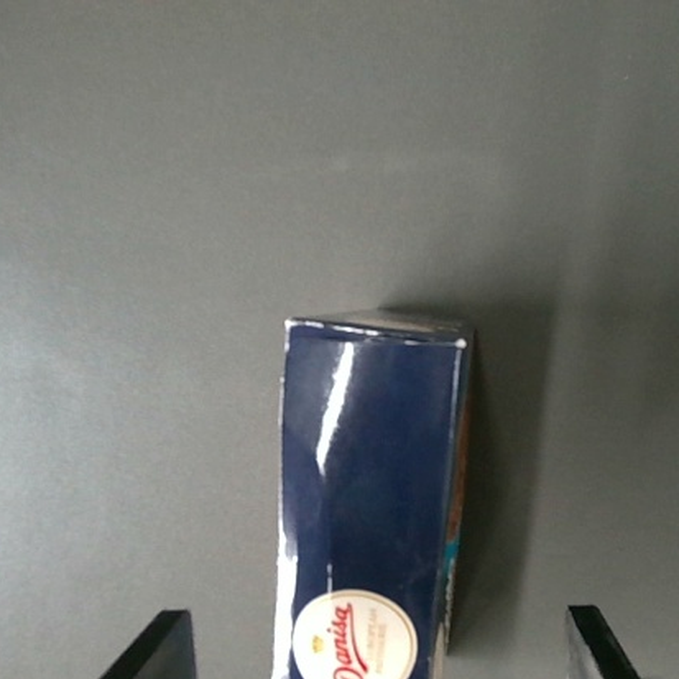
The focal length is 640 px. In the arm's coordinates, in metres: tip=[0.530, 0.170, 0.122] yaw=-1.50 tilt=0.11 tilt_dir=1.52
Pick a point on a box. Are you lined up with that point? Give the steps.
Box: at (365, 528)
Going straight down, the gripper lands at: (373, 607)
Gap right in the image: about 0.001 m
Gap up in the image: about 0.027 m
Image right, in the arm's axes = (cos(yaw), sin(yaw)) = (cos(-1.50), sin(-1.50)) = (0.071, -0.997)
Image up, in the arm's axes = (-sin(yaw), cos(yaw)) = (0.997, 0.071)
Move = gap right * image right + gap up * image up = 0.001 * (0.071, -0.997) + 0.027 * (0.997, 0.071) = (0.027, 0.001) m
New position = tip + move = (0.530, 0.170) + (0.027, 0.001) = (0.557, 0.171) m
Distance to move = sqrt(0.027^2 + 0.001^2) = 0.027 m
Lined up (within 0.02 m)? 0.027 >= 0.02, so no
